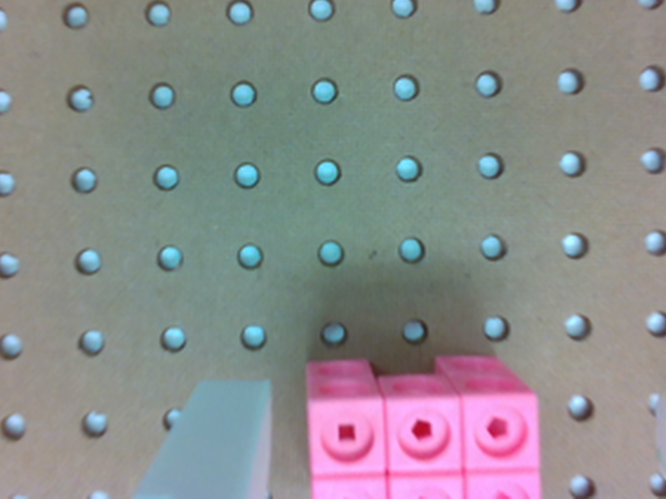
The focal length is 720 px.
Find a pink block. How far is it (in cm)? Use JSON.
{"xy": [422, 403], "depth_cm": 18.3}
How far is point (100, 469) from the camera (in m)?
0.227
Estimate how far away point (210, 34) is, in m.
0.223
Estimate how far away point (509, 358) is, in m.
0.225
